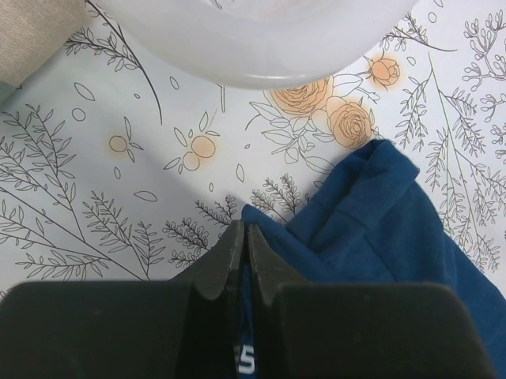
[request] What is the depth gap between the gripper fingertips and the navy cloth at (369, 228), along the approach direction only?
[reply] approx. 18 millimetres
[request] Relative to where the hand is now, is the navy cloth left or right?
[reply] right
